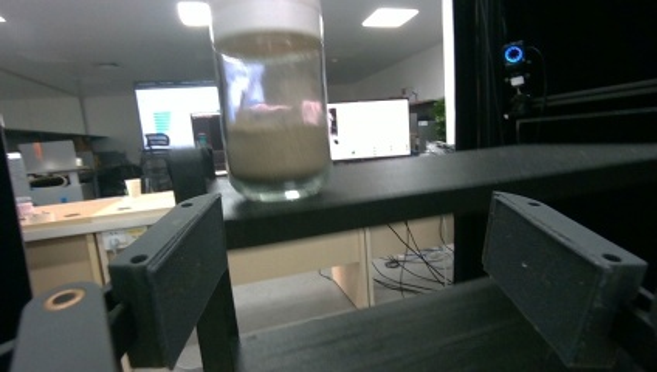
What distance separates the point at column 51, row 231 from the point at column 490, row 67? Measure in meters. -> 1.583
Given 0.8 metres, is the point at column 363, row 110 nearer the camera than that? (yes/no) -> No.
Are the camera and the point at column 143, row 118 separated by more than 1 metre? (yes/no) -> Yes.
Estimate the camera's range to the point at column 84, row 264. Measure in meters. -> 1.188
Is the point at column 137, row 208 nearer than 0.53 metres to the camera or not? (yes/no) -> No.
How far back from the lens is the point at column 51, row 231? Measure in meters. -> 1.142
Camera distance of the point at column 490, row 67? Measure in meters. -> 1.111
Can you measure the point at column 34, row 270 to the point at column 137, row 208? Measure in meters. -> 0.376
